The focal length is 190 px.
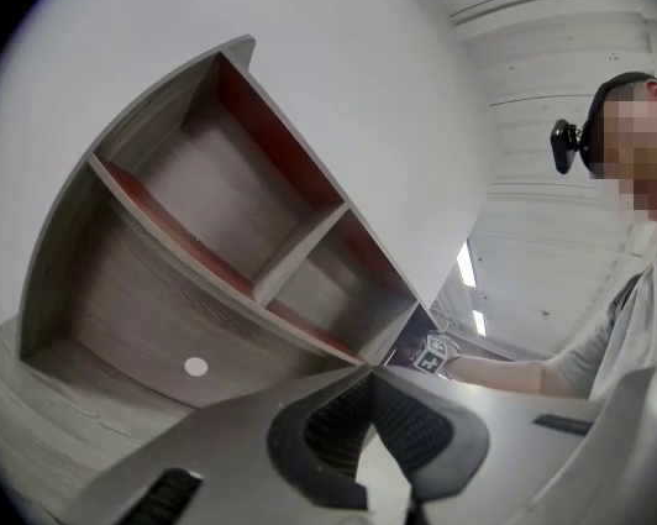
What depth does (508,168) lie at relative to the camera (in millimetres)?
1077

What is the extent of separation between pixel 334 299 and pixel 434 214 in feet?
1.647

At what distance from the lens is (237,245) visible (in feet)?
1.152

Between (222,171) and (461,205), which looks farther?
(461,205)

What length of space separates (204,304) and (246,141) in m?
0.319

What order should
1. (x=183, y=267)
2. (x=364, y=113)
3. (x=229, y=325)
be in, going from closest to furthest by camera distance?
(x=183, y=267)
(x=229, y=325)
(x=364, y=113)

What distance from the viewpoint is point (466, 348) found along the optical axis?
13.996 feet

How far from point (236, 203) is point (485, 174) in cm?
130.4

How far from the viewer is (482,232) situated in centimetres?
172.1

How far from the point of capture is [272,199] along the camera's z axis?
0.366 meters

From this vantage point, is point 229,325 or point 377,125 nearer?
point 229,325

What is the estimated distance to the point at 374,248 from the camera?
35.8 cm

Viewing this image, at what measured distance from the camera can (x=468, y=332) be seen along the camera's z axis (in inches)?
172.12

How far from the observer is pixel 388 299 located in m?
0.495

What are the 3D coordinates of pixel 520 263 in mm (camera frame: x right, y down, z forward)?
(2452, -34, 1660)

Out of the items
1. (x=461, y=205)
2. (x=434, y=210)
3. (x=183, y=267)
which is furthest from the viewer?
(x=461, y=205)

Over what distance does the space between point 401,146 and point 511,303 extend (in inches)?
140.75

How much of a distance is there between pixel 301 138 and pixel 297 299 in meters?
0.315

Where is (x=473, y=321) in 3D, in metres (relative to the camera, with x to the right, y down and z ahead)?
(3.777, 1.535, 3.842)

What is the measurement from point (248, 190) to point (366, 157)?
0.983ft

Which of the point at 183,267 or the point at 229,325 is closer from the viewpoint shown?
the point at 183,267

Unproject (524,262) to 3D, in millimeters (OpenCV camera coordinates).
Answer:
(2438, -52, 1592)

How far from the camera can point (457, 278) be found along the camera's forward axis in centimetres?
299.3
